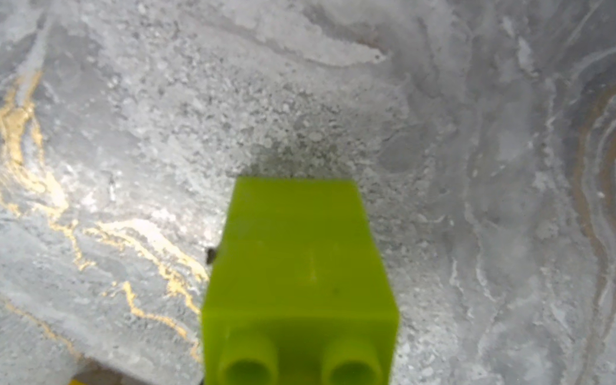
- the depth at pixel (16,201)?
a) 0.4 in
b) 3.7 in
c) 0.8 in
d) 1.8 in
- b
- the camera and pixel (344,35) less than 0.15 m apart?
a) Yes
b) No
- a
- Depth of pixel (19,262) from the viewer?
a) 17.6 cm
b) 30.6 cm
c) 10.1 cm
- c
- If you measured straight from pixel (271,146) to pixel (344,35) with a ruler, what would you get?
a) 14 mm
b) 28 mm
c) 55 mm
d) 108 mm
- b
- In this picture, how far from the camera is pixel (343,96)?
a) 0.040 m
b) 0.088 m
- b
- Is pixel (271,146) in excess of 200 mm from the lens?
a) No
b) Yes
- a
